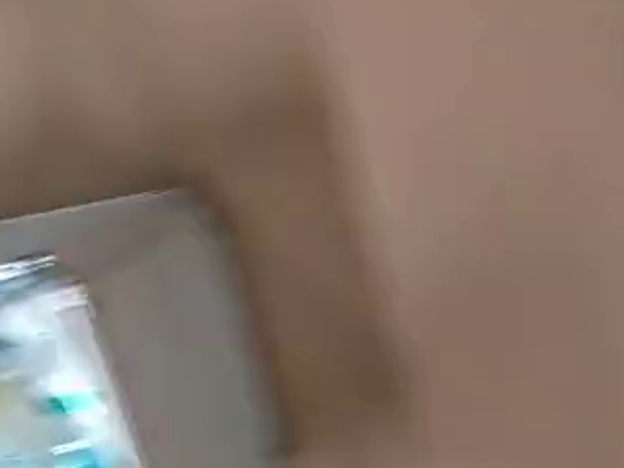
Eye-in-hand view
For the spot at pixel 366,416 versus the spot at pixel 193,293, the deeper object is the spot at pixel 366,416.
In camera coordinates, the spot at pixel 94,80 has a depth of 15.4 inches.
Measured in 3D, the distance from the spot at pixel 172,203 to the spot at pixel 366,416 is 5.6 inches.
